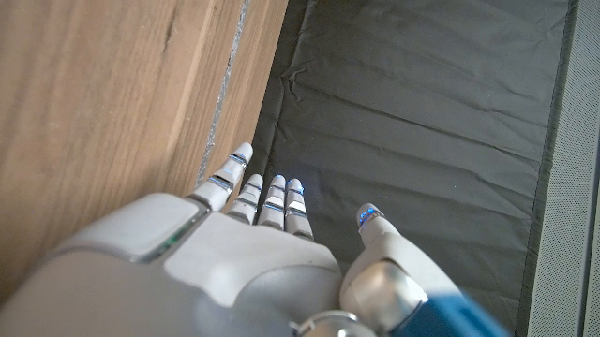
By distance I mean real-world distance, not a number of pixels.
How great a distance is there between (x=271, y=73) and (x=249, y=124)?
17.7cm

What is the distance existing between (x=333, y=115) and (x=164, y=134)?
44.2 cm

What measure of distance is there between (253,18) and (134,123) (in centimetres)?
26.5

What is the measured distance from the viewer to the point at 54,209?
102 millimetres

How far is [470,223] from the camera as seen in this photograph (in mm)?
569

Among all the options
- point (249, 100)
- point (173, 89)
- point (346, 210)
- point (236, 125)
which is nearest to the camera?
point (173, 89)

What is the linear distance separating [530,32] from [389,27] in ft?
1.41

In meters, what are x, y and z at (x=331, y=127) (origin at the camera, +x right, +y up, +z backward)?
(0.073, 0.117, -0.550)

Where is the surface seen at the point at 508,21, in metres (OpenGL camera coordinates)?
(0.598, 0.418, -0.612)

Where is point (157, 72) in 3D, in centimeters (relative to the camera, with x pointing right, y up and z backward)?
(-10.3, 6.8, -14.8)

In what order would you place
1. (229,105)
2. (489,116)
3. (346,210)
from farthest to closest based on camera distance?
1. (489,116)
2. (346,210)
3. (229,105)

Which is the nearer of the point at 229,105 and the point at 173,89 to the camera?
the point at 173,89

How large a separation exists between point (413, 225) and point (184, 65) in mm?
582

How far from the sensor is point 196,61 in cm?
19.4

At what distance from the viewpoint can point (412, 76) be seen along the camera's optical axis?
578 mm

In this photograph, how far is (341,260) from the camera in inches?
20.83

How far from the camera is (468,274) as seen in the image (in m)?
0.56

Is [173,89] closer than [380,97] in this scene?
Yes

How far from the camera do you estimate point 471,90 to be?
1.941 feet

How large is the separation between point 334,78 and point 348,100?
67 millimetres

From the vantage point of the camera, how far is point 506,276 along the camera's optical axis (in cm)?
57.1

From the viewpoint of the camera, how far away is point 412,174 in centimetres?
56.2

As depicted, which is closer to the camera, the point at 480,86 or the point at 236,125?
the point at 236,125
